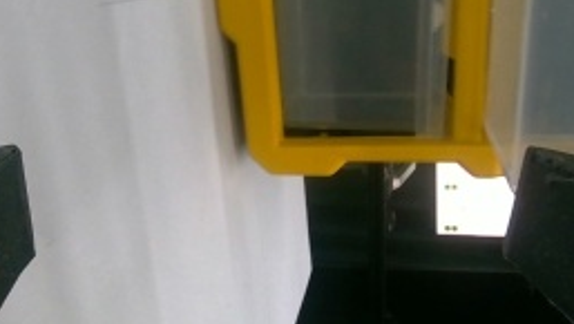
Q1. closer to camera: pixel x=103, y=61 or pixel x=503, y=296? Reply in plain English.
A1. Between pixel x=103, y=61 and pixel x=503, y=296, the one closer to the camera is pixel x=103, y=61.

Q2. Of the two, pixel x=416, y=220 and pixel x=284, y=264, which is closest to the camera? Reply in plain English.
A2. Weighing pixel x=416, y=220 against pixel x=284, y=264 for camera distance, the nearer is pixel x=284, y=264.

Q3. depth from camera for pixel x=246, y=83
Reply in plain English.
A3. The photo places pixel x=246, y=83 at a depth of 242 mm.

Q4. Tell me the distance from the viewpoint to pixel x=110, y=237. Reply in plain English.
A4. The camera is separated from pixel x=110, y=237 by 146 mm.

